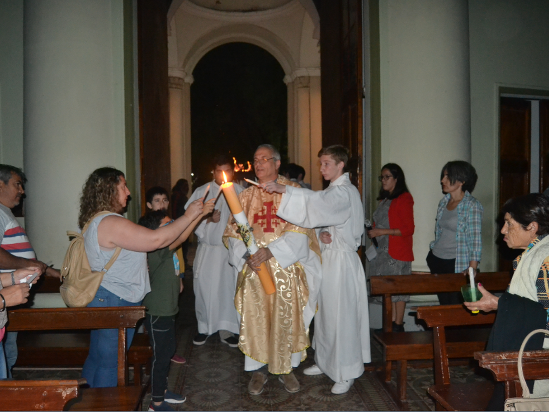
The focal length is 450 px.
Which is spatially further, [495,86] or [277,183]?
[495,86]

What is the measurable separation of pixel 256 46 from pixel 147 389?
20.5m

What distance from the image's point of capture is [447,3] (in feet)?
15.4

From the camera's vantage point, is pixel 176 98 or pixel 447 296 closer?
pixel 447 296

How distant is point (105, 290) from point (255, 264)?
0.99 metres

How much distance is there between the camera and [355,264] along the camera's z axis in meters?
3.63

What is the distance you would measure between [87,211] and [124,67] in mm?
2464

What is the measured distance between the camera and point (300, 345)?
358 cm

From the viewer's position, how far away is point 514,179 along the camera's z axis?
5.92 m

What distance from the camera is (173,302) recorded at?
3093mm

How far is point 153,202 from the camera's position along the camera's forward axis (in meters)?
3.57

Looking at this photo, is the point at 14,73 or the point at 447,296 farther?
the point at 14,73

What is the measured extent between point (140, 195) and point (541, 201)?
3.87m

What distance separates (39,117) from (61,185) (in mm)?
704

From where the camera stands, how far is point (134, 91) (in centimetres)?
492

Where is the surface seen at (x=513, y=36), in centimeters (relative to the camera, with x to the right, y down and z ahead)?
(292, -207, 559)

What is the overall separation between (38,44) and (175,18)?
25.9 ft

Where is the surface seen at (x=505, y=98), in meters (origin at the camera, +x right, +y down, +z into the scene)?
(2.94, -1.37, 5.82)

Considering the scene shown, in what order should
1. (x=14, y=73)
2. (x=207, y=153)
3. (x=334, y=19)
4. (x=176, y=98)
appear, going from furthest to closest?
(x=207, y=153) > (x=176, y=98) > (x=334, y=19) > (x=14, y=73)

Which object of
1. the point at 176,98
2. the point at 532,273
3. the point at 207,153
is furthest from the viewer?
the point at 207,153

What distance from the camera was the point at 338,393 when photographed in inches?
139

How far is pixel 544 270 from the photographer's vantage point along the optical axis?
2154 mm

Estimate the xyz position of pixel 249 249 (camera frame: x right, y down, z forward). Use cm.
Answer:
(-17, 29, 305)
